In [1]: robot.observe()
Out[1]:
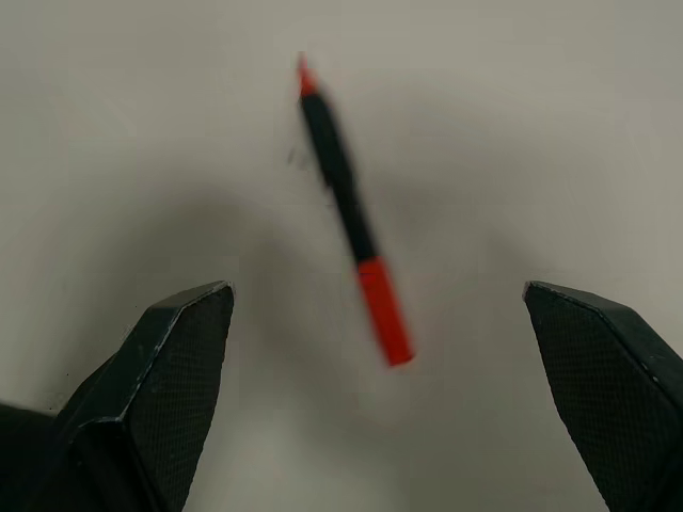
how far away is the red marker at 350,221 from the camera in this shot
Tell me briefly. Estimated at 0.141 m.
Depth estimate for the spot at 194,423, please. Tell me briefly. 0.075 m or so.
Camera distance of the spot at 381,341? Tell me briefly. Maybe 0.135 m.
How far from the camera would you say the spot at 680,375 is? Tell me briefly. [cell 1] 0.061 m, roughly.
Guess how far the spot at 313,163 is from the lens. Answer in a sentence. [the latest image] The spot at 313,163 sits about 0.144 m away.
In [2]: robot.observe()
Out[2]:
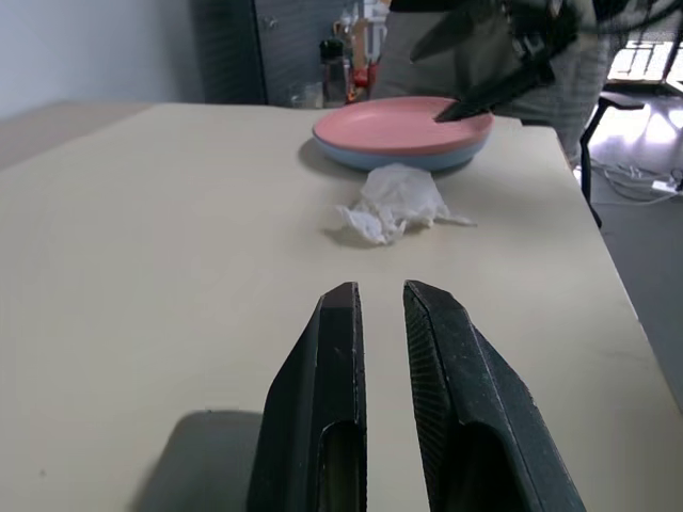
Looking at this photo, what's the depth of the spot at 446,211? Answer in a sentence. Its depth is about 0.331 m.
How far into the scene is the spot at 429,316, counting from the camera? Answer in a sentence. The camera is 0.077 m from the spot at 429,316.
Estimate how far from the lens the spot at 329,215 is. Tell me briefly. 0.347 m from the camera.
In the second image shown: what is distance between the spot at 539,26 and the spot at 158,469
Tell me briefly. 0.342 m
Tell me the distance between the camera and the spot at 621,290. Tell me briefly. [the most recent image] Somewhere near 0.258 m.
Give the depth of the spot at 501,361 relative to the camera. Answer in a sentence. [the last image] I'd estimate 0.069 m.
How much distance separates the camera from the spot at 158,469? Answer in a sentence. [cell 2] That's 0.165 m.
